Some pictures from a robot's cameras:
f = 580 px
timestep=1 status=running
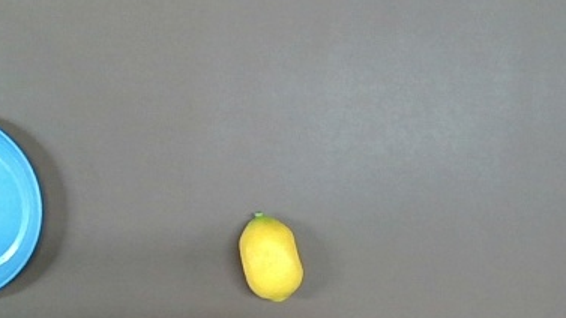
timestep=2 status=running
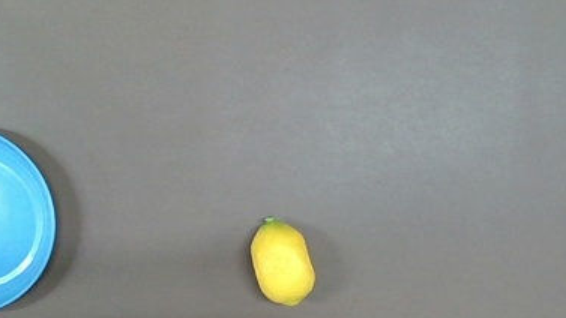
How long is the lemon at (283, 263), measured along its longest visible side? 9.2 cm.
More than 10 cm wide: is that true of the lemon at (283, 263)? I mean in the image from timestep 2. No.
